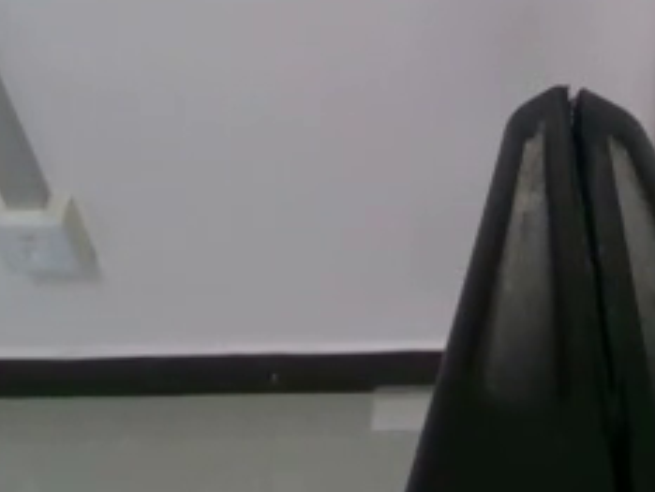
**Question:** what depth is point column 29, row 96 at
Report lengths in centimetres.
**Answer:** I'd estimate 75.8 centimetres.

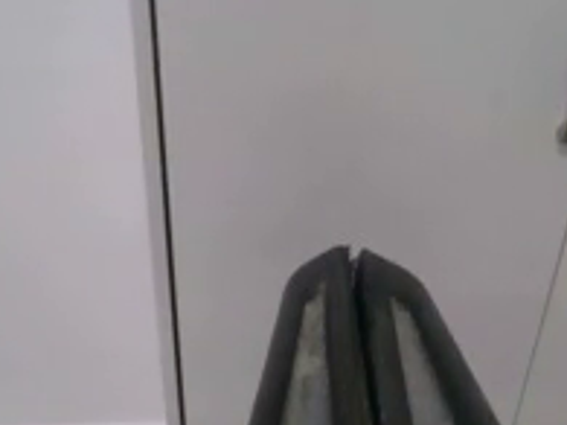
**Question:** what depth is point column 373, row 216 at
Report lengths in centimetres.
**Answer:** I'd estimate 52.5 centimetres.

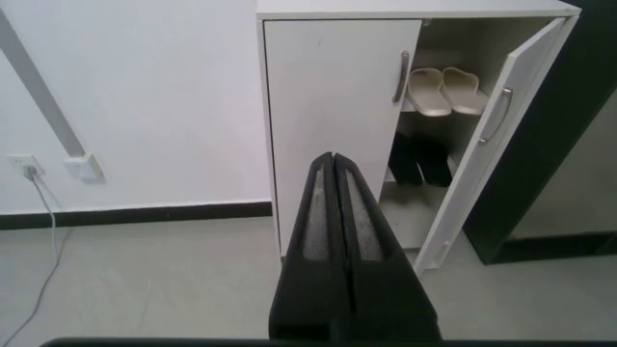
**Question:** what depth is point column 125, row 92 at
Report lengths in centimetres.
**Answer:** I'd estimate 75.8 centimetres.

